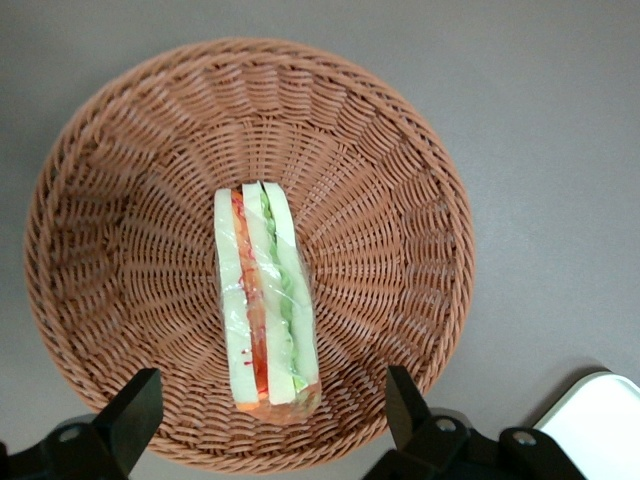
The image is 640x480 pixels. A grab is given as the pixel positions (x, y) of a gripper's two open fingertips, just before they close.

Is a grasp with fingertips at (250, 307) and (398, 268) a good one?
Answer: No

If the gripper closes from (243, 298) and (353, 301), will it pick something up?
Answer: No

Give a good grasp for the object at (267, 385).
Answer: [[215, 335], [329, 337]]

